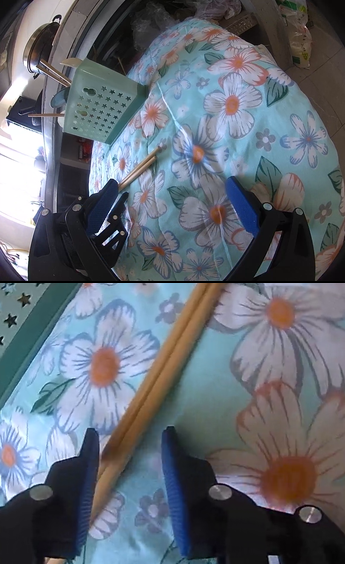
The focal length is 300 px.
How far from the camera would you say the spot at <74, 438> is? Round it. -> 14 centimeters, roughly.
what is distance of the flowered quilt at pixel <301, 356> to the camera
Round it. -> 10 centimeters, roughly.
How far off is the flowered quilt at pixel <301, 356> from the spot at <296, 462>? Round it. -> That's roughly 4 centimeters.
